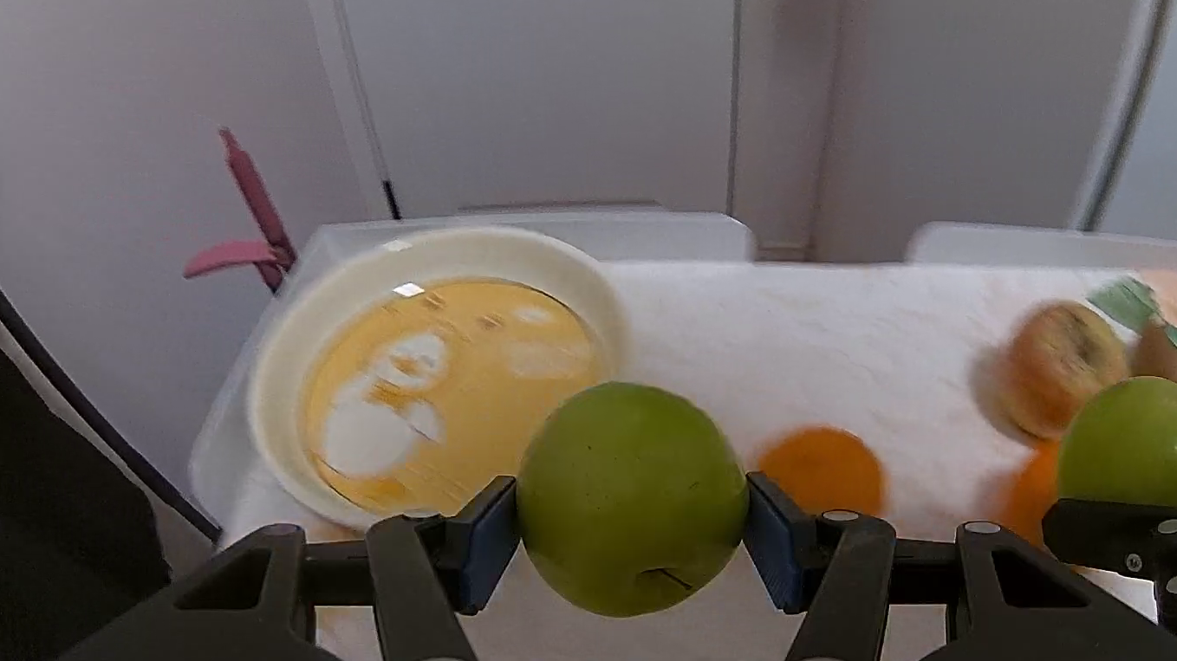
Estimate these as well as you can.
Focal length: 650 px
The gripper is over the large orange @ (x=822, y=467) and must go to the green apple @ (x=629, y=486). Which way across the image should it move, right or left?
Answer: left
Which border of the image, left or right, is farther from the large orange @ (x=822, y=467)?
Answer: left
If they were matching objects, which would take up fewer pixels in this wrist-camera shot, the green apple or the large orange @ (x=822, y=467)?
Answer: the large orange
